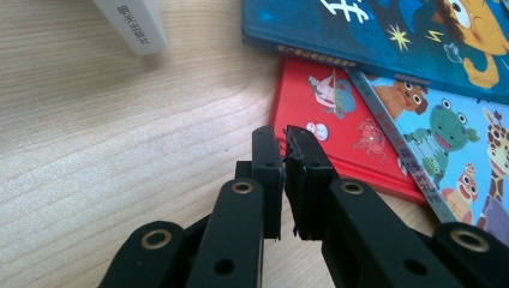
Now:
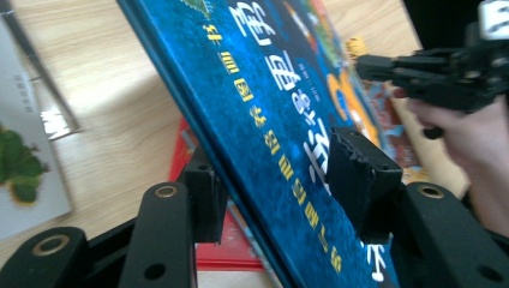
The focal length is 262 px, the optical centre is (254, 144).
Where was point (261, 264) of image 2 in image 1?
[417, 187]
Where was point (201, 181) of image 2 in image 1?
on the gripper
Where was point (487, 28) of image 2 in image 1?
out of view
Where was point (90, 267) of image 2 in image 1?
on the gripper
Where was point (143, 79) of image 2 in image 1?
out of view
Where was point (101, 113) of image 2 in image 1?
out of view
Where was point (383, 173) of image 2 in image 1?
on the gripper
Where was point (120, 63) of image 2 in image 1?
out of view
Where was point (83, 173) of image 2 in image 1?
[181, 24]
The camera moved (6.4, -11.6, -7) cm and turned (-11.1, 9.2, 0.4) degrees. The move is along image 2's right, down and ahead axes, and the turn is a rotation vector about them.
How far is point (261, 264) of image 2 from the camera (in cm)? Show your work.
Same point in image 1: (417, 187)
Lens distortion: small
Without the rotation = (417, 187) rotated by (11.1, -9.2, -0.4) degrees = (362, 134)
Parallax in y = 134 - 264 = -130 px
Pixels from centre = 134 - 144 = -10 px
Depth = (focal length * move down - pixels from centre * move ahead) / parallax = (262 * (-11.6) - (-10) * (-7)) / (-130) = (-3039.2 - 70) / (-130) = -3109.2 / (-130) = 23.9 cm
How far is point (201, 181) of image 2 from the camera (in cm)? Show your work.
Same point in image 1: it moves with the camera, so can't triangulate
Estimated depth ≈ 7.5 cm
